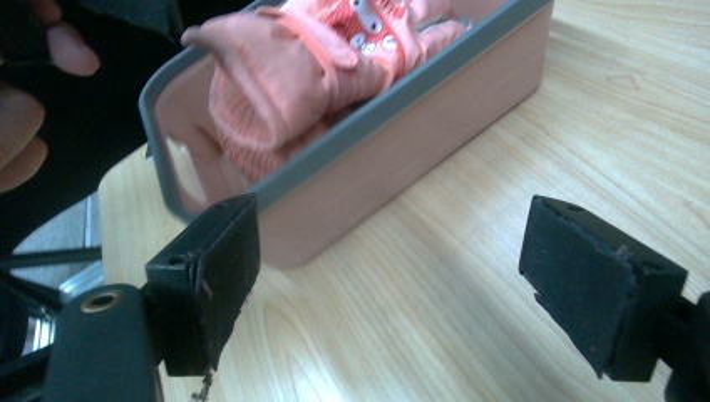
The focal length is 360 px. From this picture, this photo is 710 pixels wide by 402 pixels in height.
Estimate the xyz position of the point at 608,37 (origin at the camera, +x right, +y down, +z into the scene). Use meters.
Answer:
(0.186, -0.120, 0.263)

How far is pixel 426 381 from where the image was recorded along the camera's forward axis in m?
0.186

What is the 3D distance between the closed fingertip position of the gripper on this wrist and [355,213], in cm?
12.7

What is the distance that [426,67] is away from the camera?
0.603ft

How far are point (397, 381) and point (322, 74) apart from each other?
171 millimetres

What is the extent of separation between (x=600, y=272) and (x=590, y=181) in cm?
17.0

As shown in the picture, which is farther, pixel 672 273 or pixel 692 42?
pixel 692 42

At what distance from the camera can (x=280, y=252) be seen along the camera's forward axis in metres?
0.226

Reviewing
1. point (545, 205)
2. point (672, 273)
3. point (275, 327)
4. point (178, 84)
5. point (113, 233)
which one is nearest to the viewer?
point (672, 273)

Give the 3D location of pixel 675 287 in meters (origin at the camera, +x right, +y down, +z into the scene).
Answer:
(0.054, 0.014, 0.061)

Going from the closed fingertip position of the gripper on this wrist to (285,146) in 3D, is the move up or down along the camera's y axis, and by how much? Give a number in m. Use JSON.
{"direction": "up", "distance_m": 0.040}

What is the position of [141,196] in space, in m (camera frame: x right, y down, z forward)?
(-0.210, -0.005, 0.358)

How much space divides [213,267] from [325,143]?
0.384 ft

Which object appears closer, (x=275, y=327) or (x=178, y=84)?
(x=275, y=327)

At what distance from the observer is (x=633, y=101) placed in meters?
0.229

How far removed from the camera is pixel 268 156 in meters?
0.212

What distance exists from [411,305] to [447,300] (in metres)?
0.021

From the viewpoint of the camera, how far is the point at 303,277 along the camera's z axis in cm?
24.4

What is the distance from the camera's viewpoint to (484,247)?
21.3 cm

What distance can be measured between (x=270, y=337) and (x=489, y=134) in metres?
0.200

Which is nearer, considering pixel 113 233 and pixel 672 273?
pixel 672 273

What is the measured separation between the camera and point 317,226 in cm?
22.5

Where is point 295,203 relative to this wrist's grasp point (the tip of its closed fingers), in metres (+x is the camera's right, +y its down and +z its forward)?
(-0.041, -0.007, 0.087)

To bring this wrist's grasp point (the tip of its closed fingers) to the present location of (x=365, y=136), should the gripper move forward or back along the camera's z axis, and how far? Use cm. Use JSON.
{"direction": "forward", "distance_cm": 7.6}

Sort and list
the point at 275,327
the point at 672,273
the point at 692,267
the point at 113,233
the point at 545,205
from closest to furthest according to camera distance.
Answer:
the point at 672,273 < the point at 545,205 < the point at 692,267 < the point at 275,327 < the point at 113,233

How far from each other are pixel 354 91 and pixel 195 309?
16.9 cm

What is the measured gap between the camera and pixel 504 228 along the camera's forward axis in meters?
0.215
